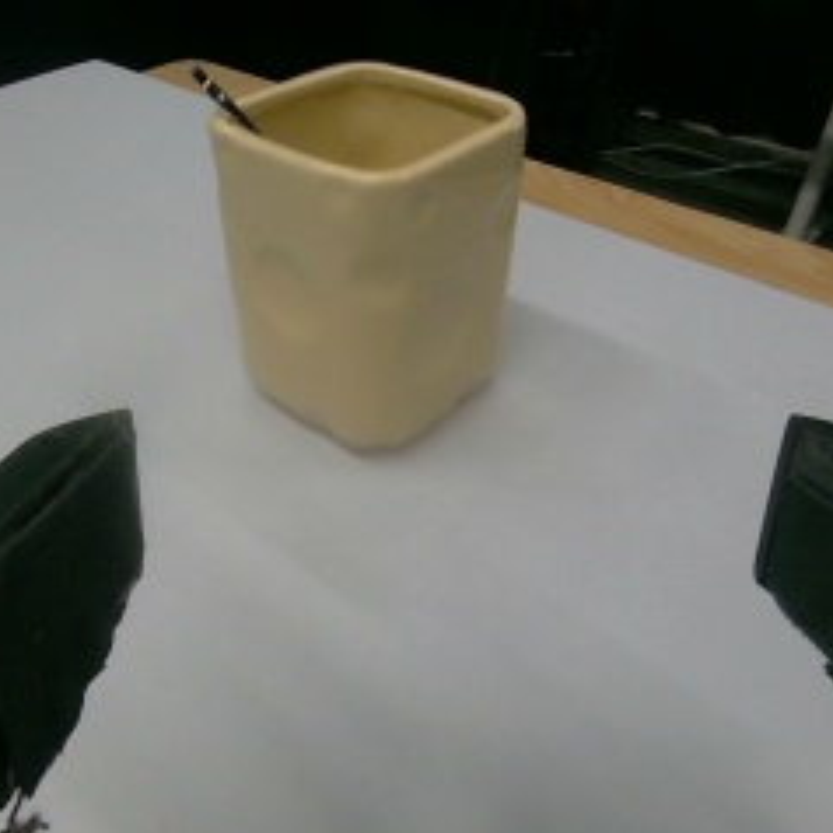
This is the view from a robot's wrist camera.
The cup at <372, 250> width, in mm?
96 millimetres
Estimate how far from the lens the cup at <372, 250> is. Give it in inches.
8.7 inches
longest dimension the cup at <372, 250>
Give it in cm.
14.1 centimetres
